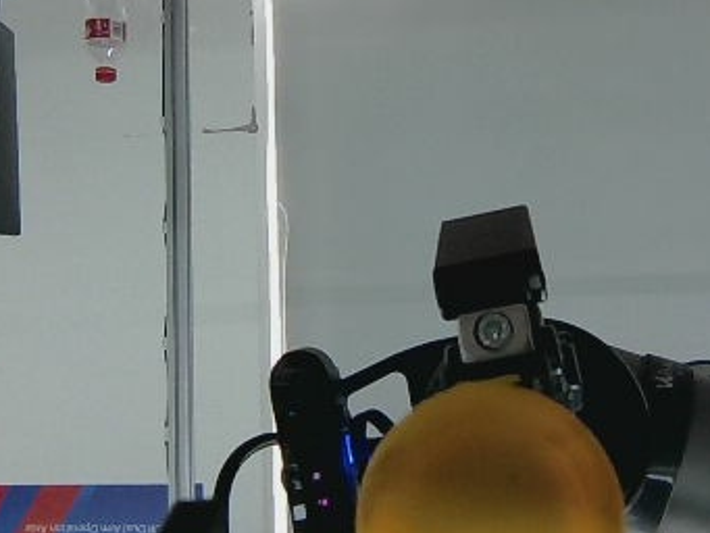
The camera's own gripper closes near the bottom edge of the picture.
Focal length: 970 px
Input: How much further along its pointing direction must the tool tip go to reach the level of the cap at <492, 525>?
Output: 70 mm.
